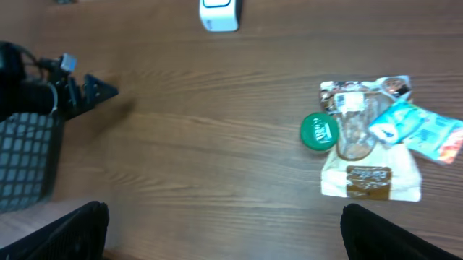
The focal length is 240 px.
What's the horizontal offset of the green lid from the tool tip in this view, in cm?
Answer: 15.2 right
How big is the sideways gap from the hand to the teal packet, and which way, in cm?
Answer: 32.7 right
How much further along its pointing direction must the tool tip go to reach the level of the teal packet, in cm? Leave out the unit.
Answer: 27.5
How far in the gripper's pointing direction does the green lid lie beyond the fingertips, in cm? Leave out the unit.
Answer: 29.5
